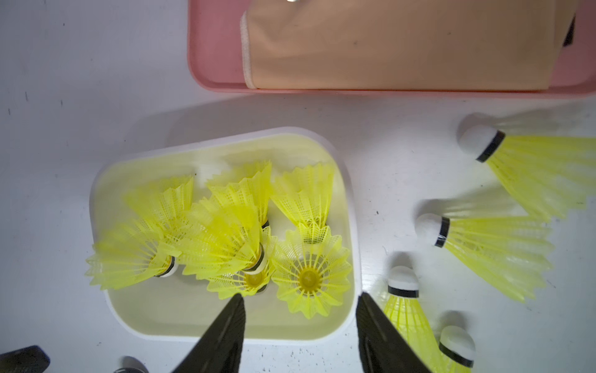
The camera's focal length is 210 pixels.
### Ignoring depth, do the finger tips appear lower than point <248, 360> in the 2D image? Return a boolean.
false

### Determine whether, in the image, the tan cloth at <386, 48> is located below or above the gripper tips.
above

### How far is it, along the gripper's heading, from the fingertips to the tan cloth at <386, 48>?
about 15.7 centimeters

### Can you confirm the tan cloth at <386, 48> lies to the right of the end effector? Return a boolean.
true

